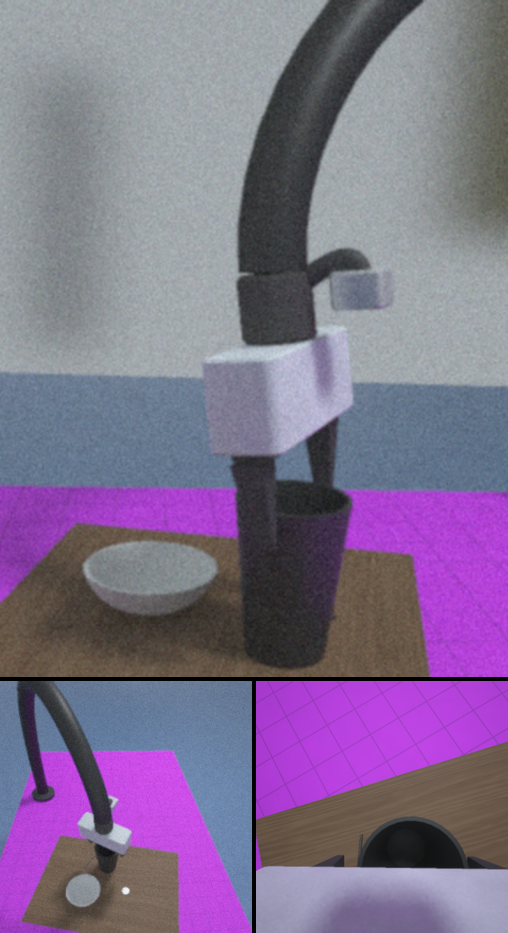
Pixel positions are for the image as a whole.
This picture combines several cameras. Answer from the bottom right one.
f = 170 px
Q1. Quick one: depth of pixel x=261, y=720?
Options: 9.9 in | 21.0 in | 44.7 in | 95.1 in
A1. 9.9 in

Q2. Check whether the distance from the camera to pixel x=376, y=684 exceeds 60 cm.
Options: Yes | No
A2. No

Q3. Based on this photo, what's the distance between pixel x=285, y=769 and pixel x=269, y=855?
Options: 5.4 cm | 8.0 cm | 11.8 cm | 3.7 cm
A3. 11.8 cm

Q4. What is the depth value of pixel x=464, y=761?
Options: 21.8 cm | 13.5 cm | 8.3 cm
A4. 21.8 cm

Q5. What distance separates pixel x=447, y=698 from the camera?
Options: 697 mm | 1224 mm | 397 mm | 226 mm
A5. 226 mm

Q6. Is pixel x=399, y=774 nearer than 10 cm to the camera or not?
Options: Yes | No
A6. No

